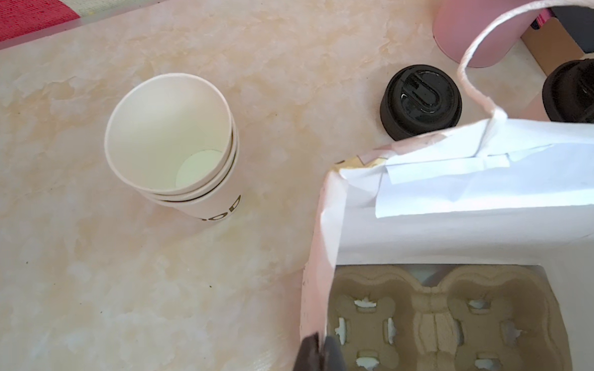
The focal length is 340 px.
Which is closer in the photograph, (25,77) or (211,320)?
(211,320)

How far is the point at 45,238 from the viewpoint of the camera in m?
0.370

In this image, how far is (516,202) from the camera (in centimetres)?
16.0

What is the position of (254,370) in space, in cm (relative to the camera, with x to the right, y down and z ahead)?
(-3.8, 15.9, 33.2)

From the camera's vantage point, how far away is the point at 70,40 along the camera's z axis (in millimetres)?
443

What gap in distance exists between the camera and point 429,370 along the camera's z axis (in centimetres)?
28.5

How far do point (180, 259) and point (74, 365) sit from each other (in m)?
0.120

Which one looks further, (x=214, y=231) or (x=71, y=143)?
(x=71, y=143)

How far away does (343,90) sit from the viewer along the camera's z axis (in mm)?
421

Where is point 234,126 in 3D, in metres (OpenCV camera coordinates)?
(-0.046, -0.042, 0.257)

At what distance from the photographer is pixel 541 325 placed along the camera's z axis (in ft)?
0.916

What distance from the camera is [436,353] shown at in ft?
0.951

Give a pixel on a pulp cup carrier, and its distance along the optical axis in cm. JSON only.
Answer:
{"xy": [444, 345], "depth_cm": 29.0}

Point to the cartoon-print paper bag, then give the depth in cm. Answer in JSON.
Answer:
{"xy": [576, 203], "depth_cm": 16.6}

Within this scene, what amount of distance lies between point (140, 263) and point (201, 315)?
0.081 metres

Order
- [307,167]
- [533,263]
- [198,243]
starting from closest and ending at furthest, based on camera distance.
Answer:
[533,263], [198,243], [307,167]

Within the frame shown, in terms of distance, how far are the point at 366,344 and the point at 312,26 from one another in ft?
1.201

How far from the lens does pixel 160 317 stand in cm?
34.7

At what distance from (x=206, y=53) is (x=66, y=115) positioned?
0.175m
